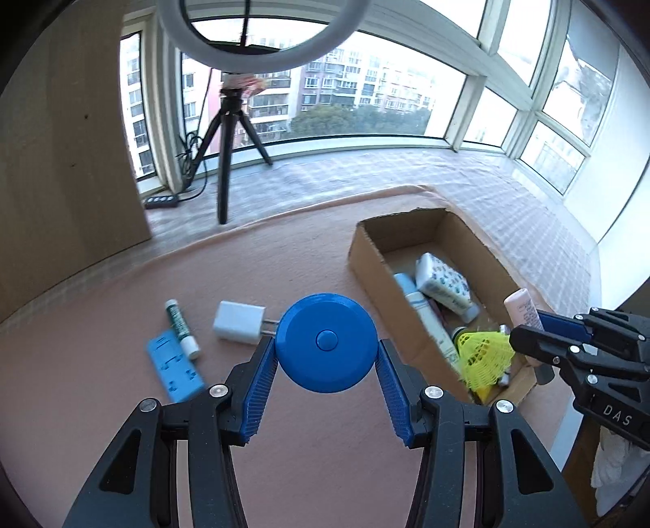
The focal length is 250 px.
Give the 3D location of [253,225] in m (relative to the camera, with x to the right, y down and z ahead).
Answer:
(-0.108, -0.074, 0.362)

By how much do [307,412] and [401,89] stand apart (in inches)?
31.80

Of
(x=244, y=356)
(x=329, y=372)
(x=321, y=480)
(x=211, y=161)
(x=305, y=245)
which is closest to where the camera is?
(x=329, y=372)

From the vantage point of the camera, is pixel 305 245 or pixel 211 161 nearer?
pixel 305 245

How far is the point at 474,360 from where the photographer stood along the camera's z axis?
229 millimetres

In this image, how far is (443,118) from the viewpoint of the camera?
756mm

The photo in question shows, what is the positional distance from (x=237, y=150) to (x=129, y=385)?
1.606ft

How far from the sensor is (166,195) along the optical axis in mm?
377

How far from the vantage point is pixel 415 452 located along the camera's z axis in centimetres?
19.0

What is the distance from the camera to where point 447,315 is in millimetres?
306

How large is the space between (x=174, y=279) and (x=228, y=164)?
189mm

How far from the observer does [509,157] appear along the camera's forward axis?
47.43 inches

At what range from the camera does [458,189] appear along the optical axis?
1.933 ft

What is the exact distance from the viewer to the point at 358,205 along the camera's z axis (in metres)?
0.434

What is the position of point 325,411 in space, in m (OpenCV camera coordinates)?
(-0.001, 0.128, 0.212)

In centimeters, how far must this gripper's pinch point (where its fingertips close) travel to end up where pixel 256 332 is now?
12.5

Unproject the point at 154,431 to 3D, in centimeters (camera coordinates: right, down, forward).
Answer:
(-5.3, 4.8, 5.2)

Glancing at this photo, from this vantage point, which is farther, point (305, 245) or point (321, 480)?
point (305, 245)

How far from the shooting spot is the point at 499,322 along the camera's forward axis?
1.014 ft

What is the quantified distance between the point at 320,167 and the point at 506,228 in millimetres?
491

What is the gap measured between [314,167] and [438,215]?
290 millimetres

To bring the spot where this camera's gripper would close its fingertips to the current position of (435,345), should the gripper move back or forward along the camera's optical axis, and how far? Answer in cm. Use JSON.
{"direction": "forward", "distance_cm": 7.8}

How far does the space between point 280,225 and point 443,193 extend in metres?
0.423

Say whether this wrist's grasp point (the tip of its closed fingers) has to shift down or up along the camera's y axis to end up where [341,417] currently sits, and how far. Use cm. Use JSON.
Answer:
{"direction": "down", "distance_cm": 10.0}

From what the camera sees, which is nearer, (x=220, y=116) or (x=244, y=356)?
(x=244, y=356)

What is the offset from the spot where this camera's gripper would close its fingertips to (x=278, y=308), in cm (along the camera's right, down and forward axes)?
(-5.3, 0.2, 14.6)

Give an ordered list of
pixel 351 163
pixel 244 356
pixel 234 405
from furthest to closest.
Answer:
pixel 351 163 > pixel 244 356 > pixel 234 405
